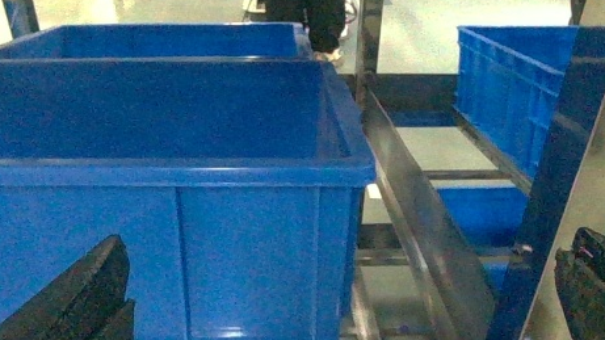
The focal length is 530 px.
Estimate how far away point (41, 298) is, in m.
0.081
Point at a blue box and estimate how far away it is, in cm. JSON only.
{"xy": [117, 40], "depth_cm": 99.9}
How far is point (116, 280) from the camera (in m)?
0.096
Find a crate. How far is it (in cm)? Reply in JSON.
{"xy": [226, 206], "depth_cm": 37.2}
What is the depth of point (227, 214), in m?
0.375
